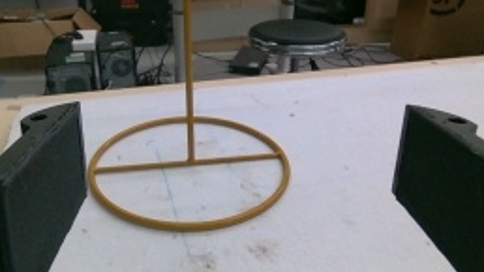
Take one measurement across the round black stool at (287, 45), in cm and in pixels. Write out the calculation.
Real size ~ 28.8 cm
Edges: (252, 45), (344, 45)
Size in pixels = 344 - 252 = 92 px
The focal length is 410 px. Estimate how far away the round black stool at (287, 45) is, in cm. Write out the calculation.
Distance from the camera = focal length * real size / size in pixels = 410 * 28.8 / 92 = 128.3 cm
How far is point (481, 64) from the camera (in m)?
0.560
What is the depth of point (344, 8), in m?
2.913
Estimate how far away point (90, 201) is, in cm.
29.1
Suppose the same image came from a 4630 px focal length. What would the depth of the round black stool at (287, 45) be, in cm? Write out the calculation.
Distance from the camera = focal length * real size / size in pixels = 4630 * 28.8 / 92 = 1449.4 cm
